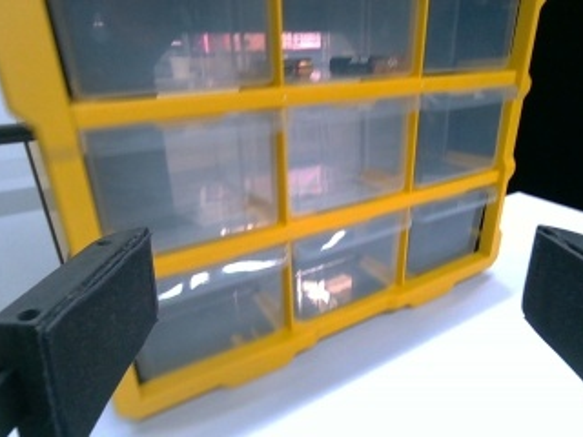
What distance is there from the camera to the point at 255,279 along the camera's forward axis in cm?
29.3

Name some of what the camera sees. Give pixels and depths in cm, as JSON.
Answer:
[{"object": "drawers", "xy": [292, 173], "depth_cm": 27.9}]

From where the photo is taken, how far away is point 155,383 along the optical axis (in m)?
0.275

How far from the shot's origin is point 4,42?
171mm

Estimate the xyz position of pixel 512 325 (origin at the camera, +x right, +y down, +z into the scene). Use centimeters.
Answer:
(20.3, 9.8, 35.9)

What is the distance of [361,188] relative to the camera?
1.037ft

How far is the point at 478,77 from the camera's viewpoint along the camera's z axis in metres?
0.333

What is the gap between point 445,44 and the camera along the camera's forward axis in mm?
314

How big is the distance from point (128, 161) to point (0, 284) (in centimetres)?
127.7

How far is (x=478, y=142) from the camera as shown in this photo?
36.9 centimetres

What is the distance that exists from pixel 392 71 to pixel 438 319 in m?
0.227

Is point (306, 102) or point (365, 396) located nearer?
point (306, 102)

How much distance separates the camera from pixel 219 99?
0.229 meters

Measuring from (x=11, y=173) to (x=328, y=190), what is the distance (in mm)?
1178

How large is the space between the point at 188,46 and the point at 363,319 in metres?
0.275

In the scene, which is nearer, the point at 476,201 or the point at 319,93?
the point at 319,93

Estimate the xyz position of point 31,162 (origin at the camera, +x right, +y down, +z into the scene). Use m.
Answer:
(-0.758, -0.162, 1.148)

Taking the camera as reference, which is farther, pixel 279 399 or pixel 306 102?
pixel 279 399
